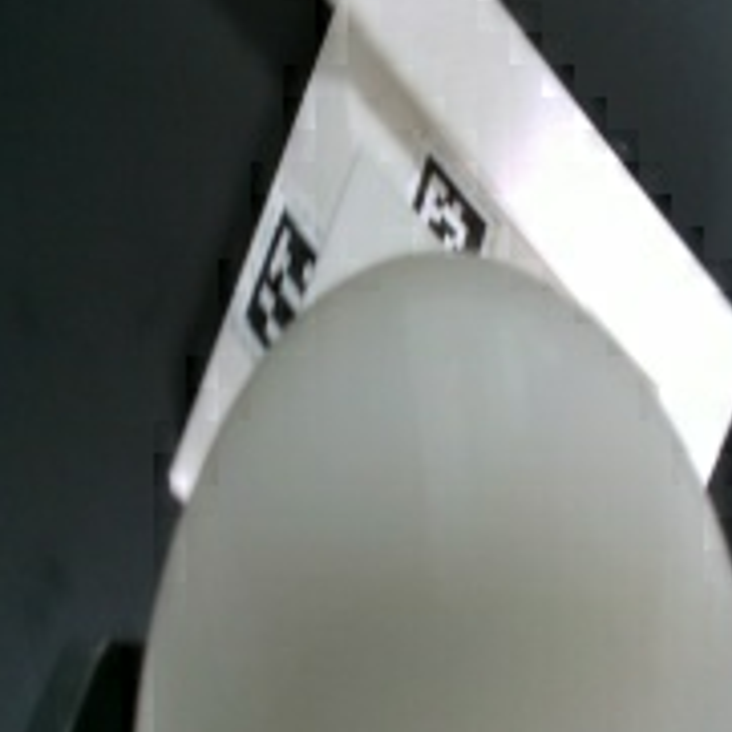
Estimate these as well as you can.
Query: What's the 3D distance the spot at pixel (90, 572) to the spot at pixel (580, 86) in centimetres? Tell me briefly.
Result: Just about 16.9 cm.
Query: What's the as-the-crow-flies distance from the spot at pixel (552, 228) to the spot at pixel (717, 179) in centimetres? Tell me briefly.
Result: roughly 7.0 cm
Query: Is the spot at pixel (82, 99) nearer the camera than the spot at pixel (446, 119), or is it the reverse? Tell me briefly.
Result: Should be the spot at pixel (446, 119).
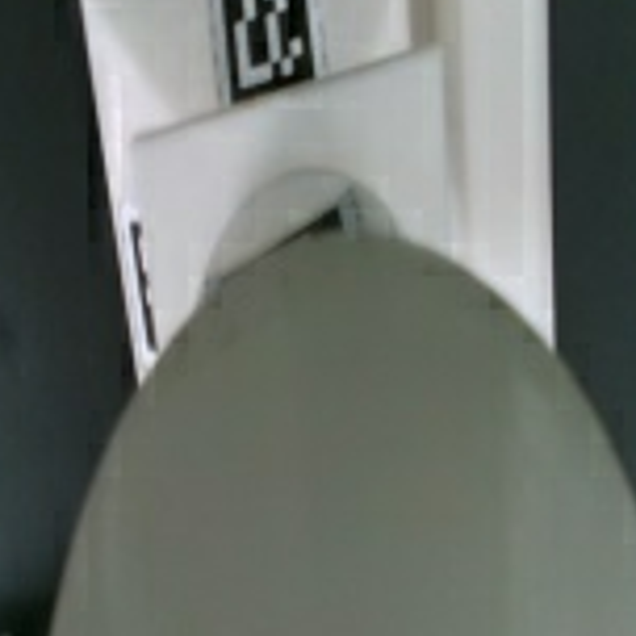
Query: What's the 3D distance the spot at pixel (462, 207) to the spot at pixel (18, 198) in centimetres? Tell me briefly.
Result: Just about 11.5 cm.
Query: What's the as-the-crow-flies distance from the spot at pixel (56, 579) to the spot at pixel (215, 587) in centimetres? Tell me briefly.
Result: roughly 14.6 cm
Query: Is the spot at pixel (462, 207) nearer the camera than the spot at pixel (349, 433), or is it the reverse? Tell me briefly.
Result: Should be the spot at pixel (349, 433).
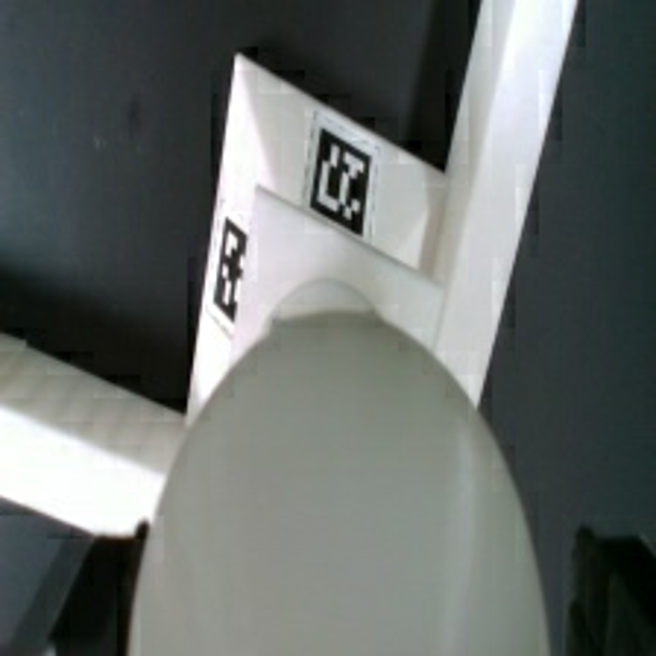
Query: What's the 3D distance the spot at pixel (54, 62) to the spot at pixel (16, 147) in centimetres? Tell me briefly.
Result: Just about 2.4 cm.
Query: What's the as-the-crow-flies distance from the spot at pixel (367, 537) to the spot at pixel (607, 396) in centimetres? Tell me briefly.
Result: roughly 18.9 cm
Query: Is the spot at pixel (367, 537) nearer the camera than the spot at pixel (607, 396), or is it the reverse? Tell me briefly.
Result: Should be the spot at pixel (367, 537).
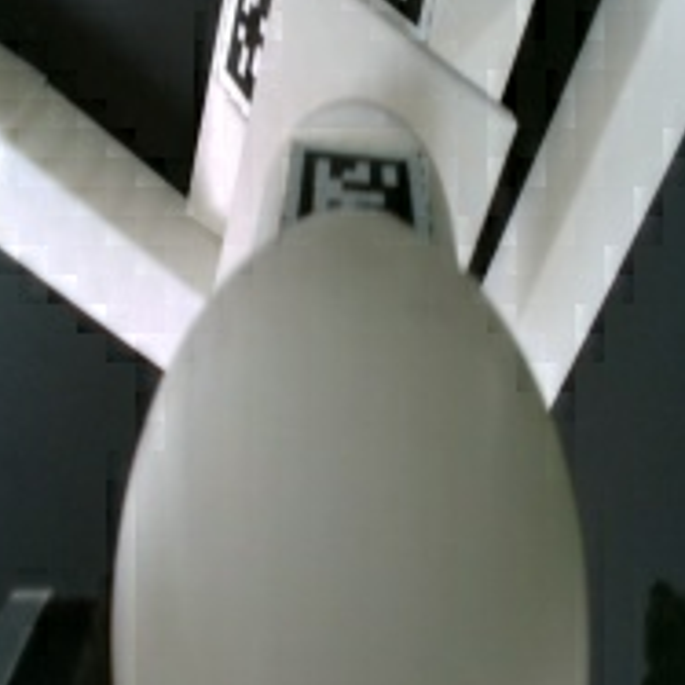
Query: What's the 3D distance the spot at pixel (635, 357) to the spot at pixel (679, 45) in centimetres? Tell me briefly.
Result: Just about 8.3 cm.
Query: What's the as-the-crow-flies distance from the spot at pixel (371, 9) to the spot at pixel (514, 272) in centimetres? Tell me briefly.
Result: roughly 8.5 cm
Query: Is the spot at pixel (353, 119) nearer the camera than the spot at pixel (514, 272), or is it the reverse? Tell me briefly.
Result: Should be the spot at pixel (353, 119).
